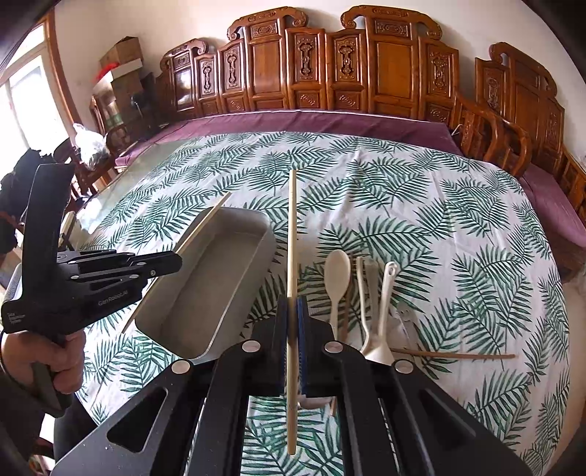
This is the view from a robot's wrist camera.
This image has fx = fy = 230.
depth to the carved wooden bench at column 330, row 73:
89.9cm
the thin brown stick at column 454, row 355 distance from viewpoint:
18.9cm
true distance the purple cushion at column 311, row 123 to the tray at column 205, row 289:
88.5cm
less depth (the tray at column 205, row 289 vs the point at column 231, row 156):
the tray at column 205, row 289
dist the carved wooden bench at column 330, row 73 to the cream spoon at column 337, row 279:
114.0cm
the pale fork at column 362, row 304 to the thin brown stick at column 454, row 355 straight line:
13.6cm
